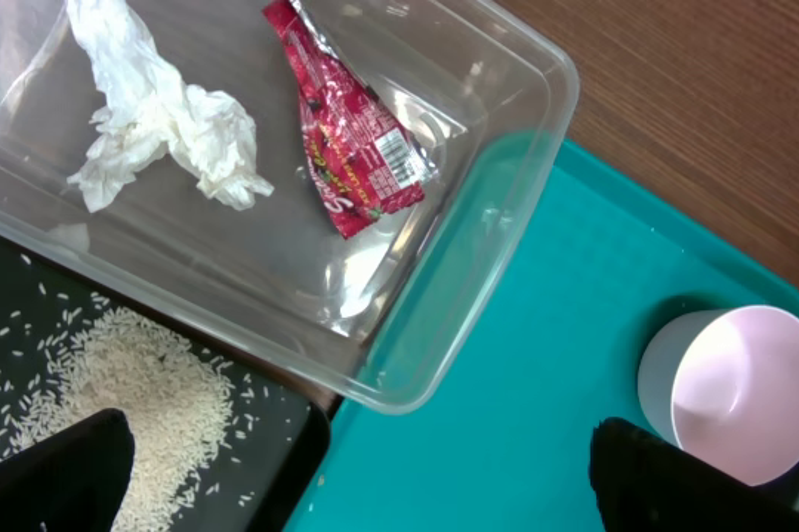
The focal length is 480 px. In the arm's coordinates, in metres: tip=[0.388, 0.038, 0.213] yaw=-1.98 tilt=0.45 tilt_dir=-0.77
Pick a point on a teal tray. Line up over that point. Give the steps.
Teal tray: pixel (469, 464)
Where the gripper would land: (303, 306)
Offset right in the picture ≈ 0.117 m
Offset up in the picture ≈ -0.113 m
Picture right, in the arm's axes = (cos(yaw), sin(yaw)) = (cos(-1.98), sin(-1.98)) = (-0.398, -0.917)
Picture up, in the arm's axes = (-sin(yaw), cos(yaw)) = (0.917, -0.398)
Move = offset right × picture right + offset up × picture up = 0.117 × (-0.398, -0.917) + (-0.113) × (0.917, -0.398) = (-0.150, -0.062) m
Goal = tip + move = (0.388, 0.038) + (-0.150, -0.062) = (0.238, -0.024) m
Length of the move = √((-0.150)² + (-0.062)²) = 0.162 m
Lined up before moving (within 0.02 m)? 0.162 ≥ 0.02, so no
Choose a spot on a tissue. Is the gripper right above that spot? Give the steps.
Tissue: pixel (163, 117)
Where the gripper would land: (303, 306)
Offset right in the picture ≈ -0.074 m
Offset up in the picture ≈ 0.103 m
Picture right, in the arm's axes = (cos(yaw), sin(yaw)) = (cos(-1.98), sin(-1.98)) = (-0.398, -0.917)
Picture up, in the arm's axes = (-sin(yaw), cos(yaw)) = (0.917, -0.398)
Move = offset right × picture right + offset up × picture up = -0.074 × (-0.398, -0.917) + 0.103 × (0.917, -0.398) = (0.124, 0.027) m
Goal = tip + move = (0.388, 0.038) + (0.124, 0.027) = (0.512, 0.065) m
Length of the move = √(0.124² + 0.027²) = 0.127 m
Lined up (within 0.02 m)? 0.127 ≥ 0.02, so no
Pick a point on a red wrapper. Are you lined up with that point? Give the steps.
Red wrapper: pixel (367, 163)
Where the gripper would land: (303, 306)
Offset right in the picture ≈ 0.035 m
Offset up in the picture ≈ 0.088 m
Picture right, in the arm's axes = (cos(yaw), sin(yaw)) = (cos(-1.98), sin(-1.98)) = (-0.398, -0.917)
Picture up, in the arm's axes = (-sin(yaw), cos(yaw)) = (0.917, -0.398)
Move = offset right × picture right + offset up × picture up = 0.035 × (-0.398, -0.917) + 0.088 × (0.917, -0.398) = (0.067, -0.067) m
Goal = tip + move = (0.388, 0.038) + (0.067, -0.067) = (0.455, -0.029) m
Length of the move = √(0.067² + (-0.067)²) = 0.095 m
Lined up (within 0.02 m)? 0.095 ≥ 0.02, so no
